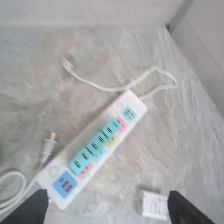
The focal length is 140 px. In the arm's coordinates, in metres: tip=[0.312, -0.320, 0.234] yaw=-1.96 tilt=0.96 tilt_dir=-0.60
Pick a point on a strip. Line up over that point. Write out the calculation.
Strip: pixel (131, 102)
Going straight down, the gripper lands at: (80, 190)
Offset right in the picture ≈ 0.117 m
Offset up in the picture ≈ 0.197 m
Picture right, in the arm's axes = (cos(yaw), sin(yaw)) = (cos(-1.96), sin(-1.96)) = (-0.379, -0.925)
Picture up, in the arm's axes = (-sin(yaw), cos(yaw)) = (0.925, -0.379)
Move = offset right × picture right + offset up × picture up = 0.117 × (-0.379, -0.925) + 0.197 × (0.925, -0.379) = (0.138, -0.183) m
Goal = tip + move = (0.312, -0.320) + (0.138, -0.183) = (0.450, -0.503) m
Distance to move = √(0.138² + (-0.183)²) = 0.229 m
Lined up to begin with (within 0.02 m)? 0.229 ≥ 0.02, so no
